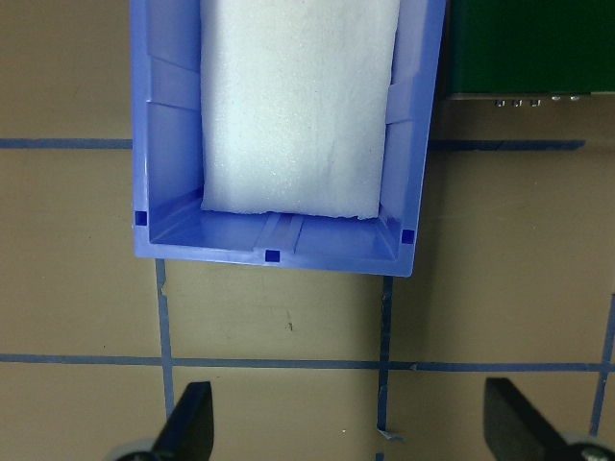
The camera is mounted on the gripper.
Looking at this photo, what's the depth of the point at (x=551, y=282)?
About 46.2 centimetres

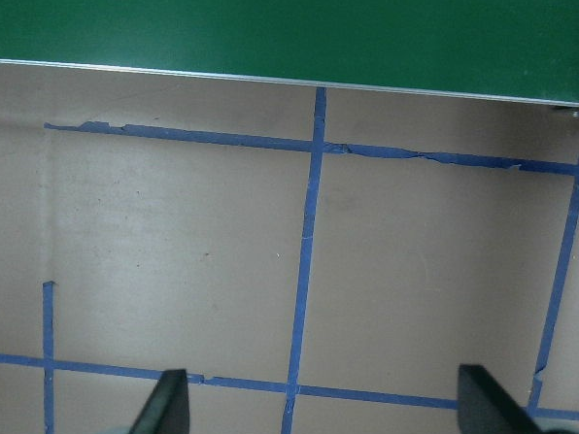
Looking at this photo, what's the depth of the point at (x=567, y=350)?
About 43.8 centimetres

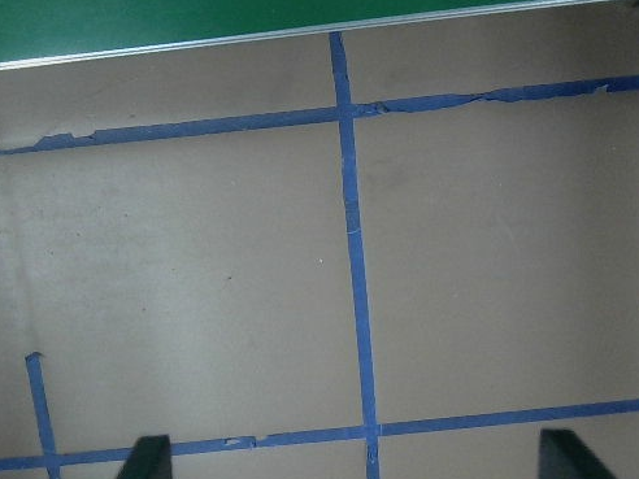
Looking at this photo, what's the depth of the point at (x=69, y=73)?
About 40.9 centimetres

